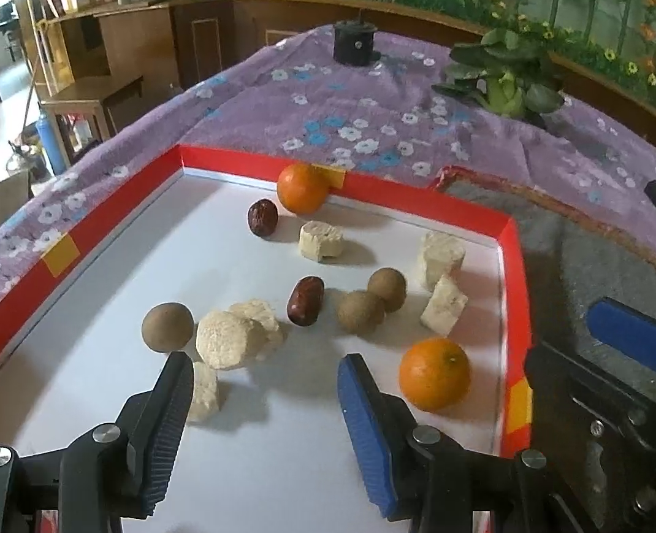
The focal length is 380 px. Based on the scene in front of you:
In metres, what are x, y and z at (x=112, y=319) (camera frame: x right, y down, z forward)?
(-0.115, 0.029, 0.179)

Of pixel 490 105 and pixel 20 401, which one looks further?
pixel 490 105

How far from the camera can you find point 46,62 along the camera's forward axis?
4.487ft

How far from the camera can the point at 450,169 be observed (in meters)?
0.314

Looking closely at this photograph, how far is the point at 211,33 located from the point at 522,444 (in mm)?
1583

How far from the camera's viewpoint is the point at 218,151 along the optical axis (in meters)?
0.268

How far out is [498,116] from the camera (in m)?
0.420

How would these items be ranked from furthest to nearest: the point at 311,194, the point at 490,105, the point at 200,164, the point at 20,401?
the point at 490,105, the point at 200,164, the point at 311,194, the point at 20,401

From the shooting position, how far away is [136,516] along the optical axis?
0.190 ft

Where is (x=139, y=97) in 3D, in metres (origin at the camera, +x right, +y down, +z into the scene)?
(-0.683, -0.646, 1.189)

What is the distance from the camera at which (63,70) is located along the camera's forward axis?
1.448 metres

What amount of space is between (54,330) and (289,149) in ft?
0.800

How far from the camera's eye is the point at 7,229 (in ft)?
0.707

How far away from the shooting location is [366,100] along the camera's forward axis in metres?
0.416

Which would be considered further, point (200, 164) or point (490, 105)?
point (490, 105)

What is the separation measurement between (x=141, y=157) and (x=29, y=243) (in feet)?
0.428
